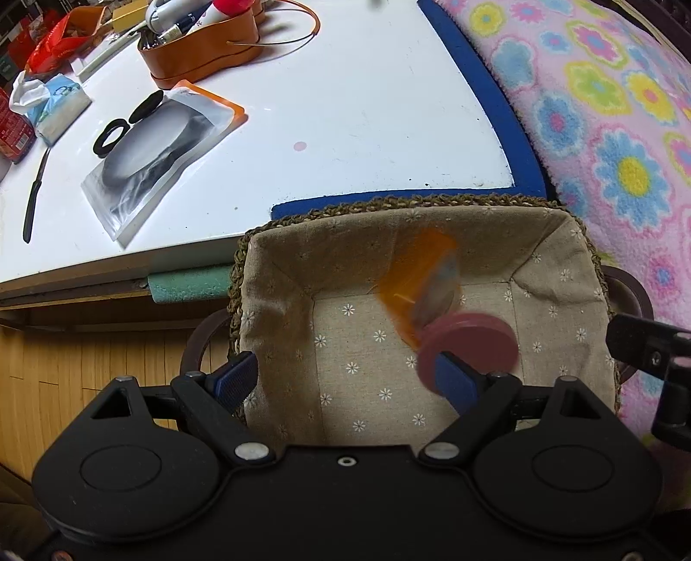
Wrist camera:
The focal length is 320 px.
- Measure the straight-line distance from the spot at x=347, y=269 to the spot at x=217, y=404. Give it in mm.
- Somewhere around 150 mm.
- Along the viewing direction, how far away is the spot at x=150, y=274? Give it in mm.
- Maybe 251 mm.
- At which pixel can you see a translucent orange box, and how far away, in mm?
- x=426, y=263, 208 mm
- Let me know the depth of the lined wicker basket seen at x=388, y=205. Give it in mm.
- I'd estimate 179 mm.
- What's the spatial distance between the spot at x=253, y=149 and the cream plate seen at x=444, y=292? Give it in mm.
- I can't answer that: there isn't a cream plate in the photo.
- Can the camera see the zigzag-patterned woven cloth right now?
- Nope
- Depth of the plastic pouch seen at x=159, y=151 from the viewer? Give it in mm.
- Depth: 221 mm.
